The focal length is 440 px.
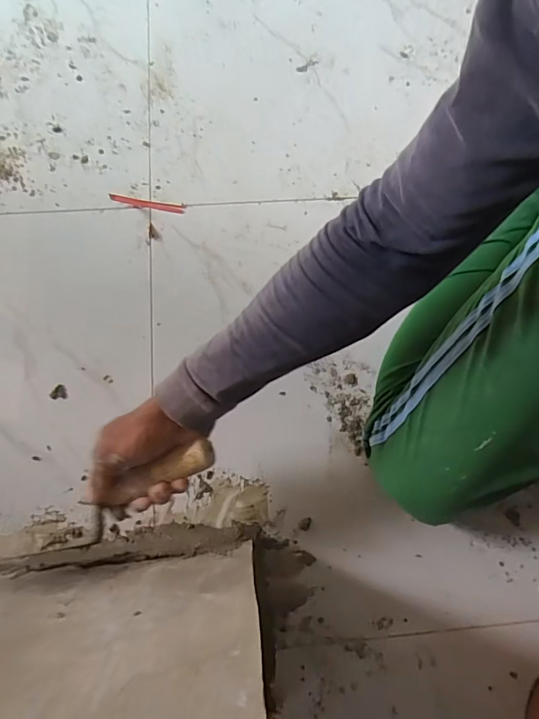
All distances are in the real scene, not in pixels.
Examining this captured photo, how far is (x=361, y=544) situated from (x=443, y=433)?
21.1 centimetres

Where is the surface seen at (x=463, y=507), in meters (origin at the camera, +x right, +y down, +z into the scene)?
(0.209, 0.159, 0.483)

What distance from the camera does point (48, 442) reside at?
58.7 cm

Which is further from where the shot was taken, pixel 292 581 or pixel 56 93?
pixel 56 93

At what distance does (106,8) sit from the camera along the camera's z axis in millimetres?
752

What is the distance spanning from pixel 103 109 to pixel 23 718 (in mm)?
762

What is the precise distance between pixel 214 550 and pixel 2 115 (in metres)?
0.735

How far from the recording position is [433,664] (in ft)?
1.781

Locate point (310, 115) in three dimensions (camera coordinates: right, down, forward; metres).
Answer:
(0.067, -0.405, 0.711)

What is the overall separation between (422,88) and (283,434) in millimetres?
629

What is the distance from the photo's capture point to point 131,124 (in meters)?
0.695

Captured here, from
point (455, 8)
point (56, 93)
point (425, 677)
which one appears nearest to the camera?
point (425, 677)

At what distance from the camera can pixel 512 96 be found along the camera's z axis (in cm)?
19.9

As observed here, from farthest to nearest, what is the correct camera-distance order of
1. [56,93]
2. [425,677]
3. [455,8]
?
[455,8] → [56,93] → [425,677]

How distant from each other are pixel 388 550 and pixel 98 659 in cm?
41.3

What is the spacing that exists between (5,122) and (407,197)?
712 millimetres

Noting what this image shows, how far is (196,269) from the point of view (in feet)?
2.103

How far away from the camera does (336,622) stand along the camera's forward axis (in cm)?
55.0

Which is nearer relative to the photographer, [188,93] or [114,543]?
[114,543]

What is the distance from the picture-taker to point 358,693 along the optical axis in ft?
1.752

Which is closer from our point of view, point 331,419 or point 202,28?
point 331,419

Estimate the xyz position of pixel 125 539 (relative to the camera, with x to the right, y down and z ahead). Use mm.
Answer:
(-181, 224, 559)

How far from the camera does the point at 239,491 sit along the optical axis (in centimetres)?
57.9
